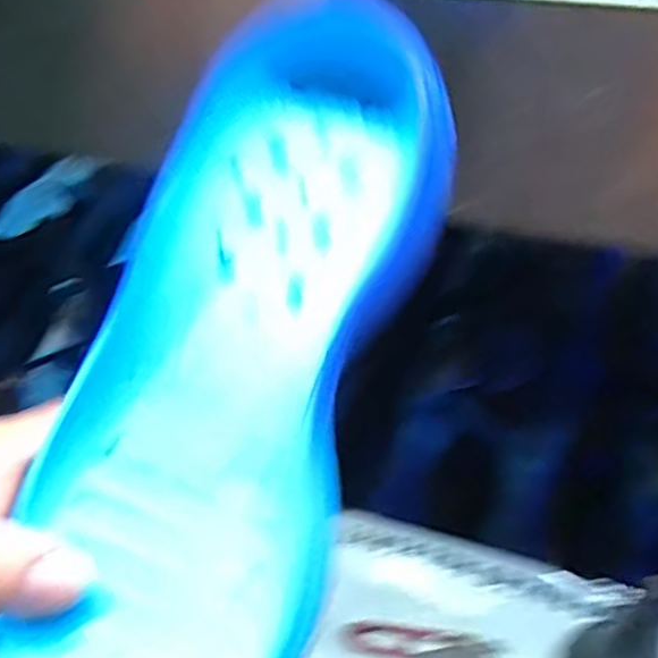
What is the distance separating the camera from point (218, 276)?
0.728 feet

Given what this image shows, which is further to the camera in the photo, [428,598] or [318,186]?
[428,598]

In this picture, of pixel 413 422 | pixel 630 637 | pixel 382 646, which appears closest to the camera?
pixel 630 637

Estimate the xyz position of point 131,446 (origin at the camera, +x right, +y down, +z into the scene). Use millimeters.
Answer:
(-59, 35, 222)

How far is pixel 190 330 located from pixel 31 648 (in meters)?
0.100

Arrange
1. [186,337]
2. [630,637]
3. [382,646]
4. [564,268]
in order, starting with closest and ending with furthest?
1. [186,337]
2. [630,637]
3. [382,646]
4. [564,268]

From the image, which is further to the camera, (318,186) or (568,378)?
(568,378)

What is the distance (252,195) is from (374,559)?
38.8cm

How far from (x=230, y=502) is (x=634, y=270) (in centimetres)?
62.5

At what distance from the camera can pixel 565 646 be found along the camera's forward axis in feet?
1.632

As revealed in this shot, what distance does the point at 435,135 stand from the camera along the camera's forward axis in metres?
0.213

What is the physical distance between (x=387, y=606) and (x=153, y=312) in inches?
14.94

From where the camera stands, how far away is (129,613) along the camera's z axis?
0.685ft

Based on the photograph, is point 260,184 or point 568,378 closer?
point 260,184

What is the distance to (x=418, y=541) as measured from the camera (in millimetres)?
552

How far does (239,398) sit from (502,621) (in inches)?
14.93

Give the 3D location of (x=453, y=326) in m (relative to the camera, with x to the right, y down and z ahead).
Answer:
(0.110, -0.002, 0.689)

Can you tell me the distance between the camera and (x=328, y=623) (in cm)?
51.7

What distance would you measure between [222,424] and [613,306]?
1.981 ft

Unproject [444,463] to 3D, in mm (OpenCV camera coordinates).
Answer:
(102, 121, 681)

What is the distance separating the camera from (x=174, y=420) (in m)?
0.220

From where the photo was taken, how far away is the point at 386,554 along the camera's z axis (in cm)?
55.1

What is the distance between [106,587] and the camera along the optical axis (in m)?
0.210
